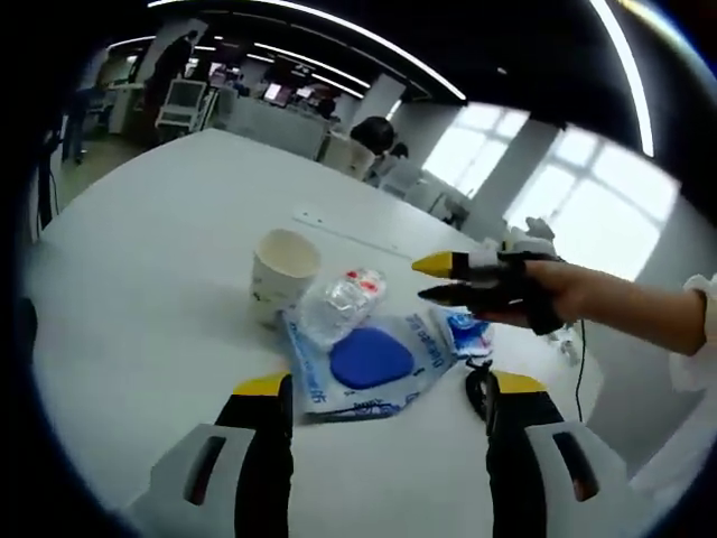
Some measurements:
The surface at column 445, row 96 appears at a camera distance of 13.3 feet.
The range from the camera to the surface at column 208, row 377 is 0.5 feet.
As far as I can tell, the surface at column 389, row 80 is 13.6 feet from the camera.
Out of the surface at column 400, row 123 and the surface at column 571, row 284, closest to the camera is the surface at column 571, row 284.
Checking the surface at column 557, row 265 against the surface at column 366, row 154, the farther from the camera turns out to be the surface at column 366, row 154.
